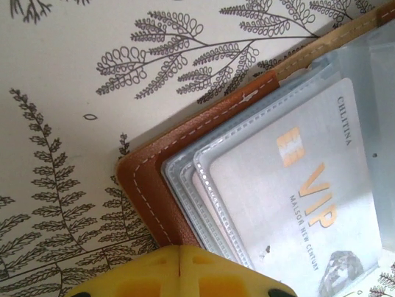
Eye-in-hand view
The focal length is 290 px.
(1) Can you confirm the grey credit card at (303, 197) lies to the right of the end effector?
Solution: yep
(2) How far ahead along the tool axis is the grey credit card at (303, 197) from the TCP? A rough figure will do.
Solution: 1 cm.
